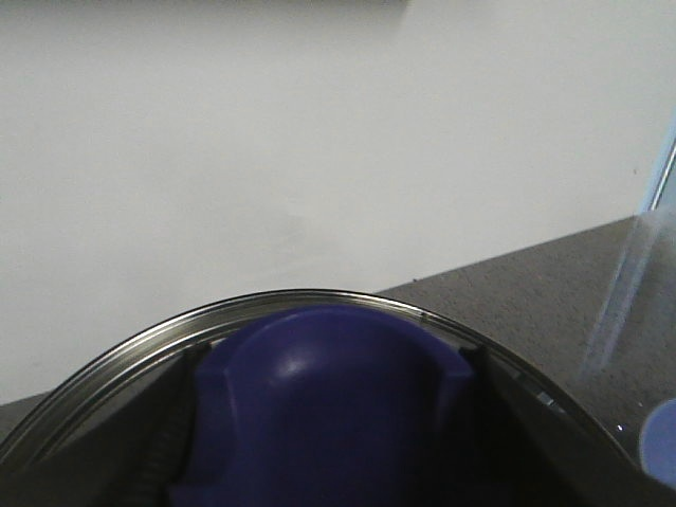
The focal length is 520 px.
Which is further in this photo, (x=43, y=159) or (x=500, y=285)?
(x=500, y=285)

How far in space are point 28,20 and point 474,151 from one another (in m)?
0.352

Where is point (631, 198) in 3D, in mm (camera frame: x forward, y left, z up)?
(657, -367, 69)

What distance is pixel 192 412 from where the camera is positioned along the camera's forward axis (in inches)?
3.82

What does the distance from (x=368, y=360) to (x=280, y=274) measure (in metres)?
0.326

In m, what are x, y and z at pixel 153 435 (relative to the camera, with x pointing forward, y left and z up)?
(0.081, 0.028, -0.027)

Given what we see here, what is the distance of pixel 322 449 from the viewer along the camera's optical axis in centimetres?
10.6

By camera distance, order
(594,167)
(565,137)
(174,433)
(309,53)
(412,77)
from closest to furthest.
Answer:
(174,433) < (309,53) < (412,77) < (565,137) < (594,167)

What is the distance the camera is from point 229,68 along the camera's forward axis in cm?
32.6

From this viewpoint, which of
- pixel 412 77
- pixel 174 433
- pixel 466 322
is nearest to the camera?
pixel 174 433

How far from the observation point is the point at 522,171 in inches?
20.58

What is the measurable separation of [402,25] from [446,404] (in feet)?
1.087

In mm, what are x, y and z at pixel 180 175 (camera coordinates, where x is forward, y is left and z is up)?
(346, 105, 52)

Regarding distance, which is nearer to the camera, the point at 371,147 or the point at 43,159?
the point at 43,159

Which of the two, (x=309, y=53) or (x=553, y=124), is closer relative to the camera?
(x=309, y=53)

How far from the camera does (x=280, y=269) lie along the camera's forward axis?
1.420ft

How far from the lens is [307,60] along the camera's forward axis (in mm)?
350

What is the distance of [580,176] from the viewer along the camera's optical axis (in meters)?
0.575

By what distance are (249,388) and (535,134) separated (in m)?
0.472

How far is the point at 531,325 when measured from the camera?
0.483 metres

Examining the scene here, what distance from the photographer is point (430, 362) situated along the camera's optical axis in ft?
0.358

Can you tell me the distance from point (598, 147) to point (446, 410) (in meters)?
0.548

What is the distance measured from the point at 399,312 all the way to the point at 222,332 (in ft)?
0.208
